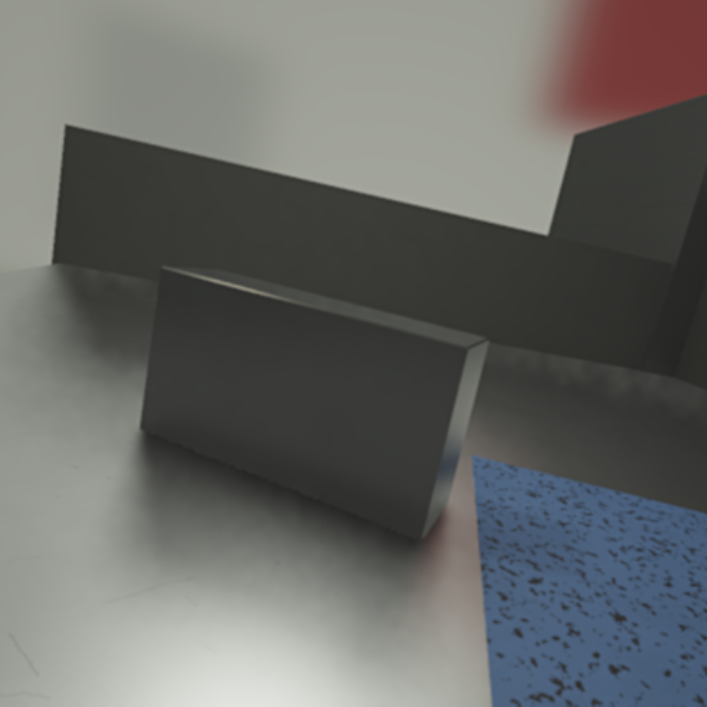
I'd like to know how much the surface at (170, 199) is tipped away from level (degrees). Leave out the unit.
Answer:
90
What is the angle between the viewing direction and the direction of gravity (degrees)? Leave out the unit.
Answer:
79
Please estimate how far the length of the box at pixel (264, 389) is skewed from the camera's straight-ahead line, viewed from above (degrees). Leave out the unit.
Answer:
68
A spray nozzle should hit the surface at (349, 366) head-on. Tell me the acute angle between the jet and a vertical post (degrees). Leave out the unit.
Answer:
90
